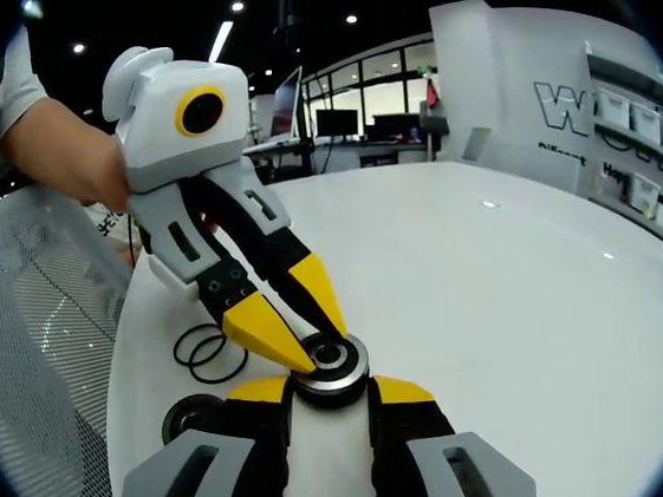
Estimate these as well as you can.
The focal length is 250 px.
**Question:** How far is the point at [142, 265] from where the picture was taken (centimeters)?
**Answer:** 27.0

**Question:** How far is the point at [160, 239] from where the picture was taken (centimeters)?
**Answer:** 10.1

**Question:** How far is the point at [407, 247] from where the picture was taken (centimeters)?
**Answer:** 26.9

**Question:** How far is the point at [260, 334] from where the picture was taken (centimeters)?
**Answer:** 10.1

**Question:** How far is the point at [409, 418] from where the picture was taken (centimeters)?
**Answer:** 6.5

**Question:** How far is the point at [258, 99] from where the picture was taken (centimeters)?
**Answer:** 344.8

